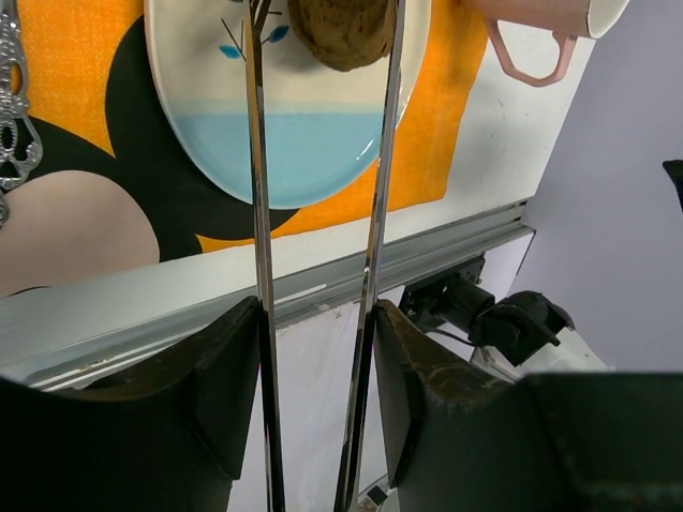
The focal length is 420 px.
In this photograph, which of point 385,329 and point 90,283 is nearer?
point 385,329

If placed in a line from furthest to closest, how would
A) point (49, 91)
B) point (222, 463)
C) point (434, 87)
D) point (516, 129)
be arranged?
point (516, 129), point (434, 87), point (49, 91), point (222, 463)

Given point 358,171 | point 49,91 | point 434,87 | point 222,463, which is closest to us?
point 222,463

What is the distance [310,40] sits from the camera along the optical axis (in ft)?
0.735

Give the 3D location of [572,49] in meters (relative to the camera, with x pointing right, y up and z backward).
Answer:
(0.165, 0.147, -0.302)

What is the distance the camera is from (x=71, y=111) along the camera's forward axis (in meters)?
0.184

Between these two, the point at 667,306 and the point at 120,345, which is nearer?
the point at 120,345

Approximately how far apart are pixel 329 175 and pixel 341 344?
214 mm

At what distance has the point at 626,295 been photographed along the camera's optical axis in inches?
27.36

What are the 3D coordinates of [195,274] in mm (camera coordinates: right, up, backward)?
(-97, -13, -279)

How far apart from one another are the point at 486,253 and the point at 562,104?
237 mm

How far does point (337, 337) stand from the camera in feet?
1.465

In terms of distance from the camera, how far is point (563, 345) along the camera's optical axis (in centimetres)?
48.3

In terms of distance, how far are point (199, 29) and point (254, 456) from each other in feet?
1.308

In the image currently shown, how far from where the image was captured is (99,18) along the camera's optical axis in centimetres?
17.6

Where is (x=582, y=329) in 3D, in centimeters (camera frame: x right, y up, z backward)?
(43.2, -13.2, -75.5)

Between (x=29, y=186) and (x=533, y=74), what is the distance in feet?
1.685

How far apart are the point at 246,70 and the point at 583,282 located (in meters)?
0.712

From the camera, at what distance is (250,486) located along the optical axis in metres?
0.463

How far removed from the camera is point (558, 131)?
0.646 m

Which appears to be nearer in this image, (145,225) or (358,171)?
(145,225)

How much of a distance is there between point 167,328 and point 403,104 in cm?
24.3

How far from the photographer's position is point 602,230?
0.692 meters
